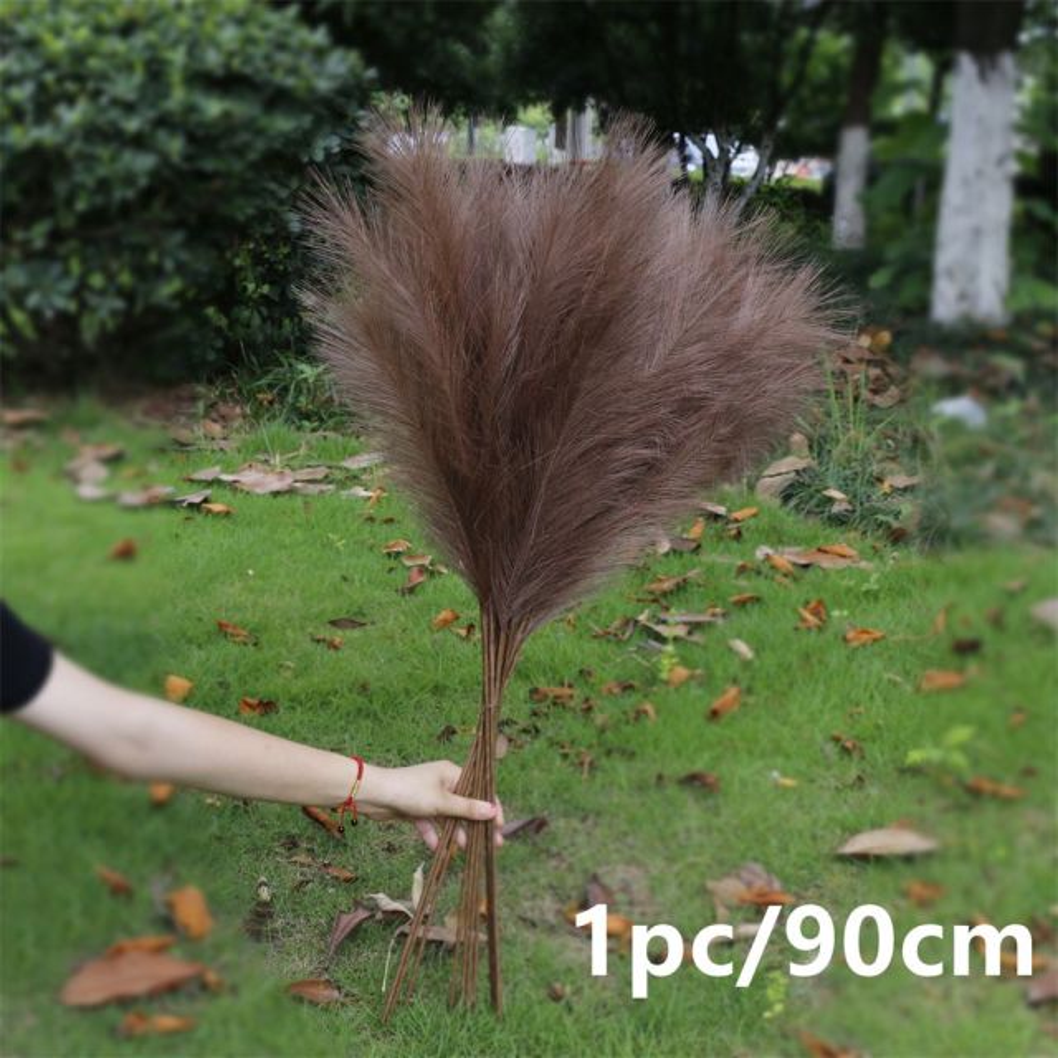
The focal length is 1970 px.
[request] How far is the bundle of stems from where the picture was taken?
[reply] The camera is 2.01 m from the bundle of stems.
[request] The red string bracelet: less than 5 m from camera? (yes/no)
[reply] Yes.
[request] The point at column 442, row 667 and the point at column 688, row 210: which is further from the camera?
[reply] That's the point at column 442, row 667.
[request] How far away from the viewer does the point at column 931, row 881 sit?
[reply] Its depth is about 1.90 m.
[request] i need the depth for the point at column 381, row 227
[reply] Maybe 1.97 m.
